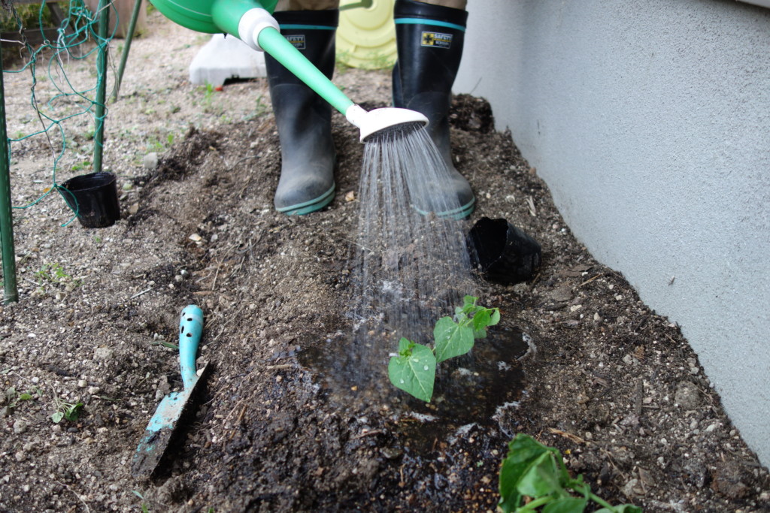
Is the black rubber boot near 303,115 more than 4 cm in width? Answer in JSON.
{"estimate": true}
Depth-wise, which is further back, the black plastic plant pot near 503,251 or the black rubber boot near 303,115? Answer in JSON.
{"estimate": "black rubber boot"}
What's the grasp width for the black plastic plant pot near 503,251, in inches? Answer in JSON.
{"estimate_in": 4.3}
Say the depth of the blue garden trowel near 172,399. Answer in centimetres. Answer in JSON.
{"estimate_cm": 106.5}
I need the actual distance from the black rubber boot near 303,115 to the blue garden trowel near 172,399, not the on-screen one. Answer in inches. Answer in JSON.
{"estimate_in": 21.4}
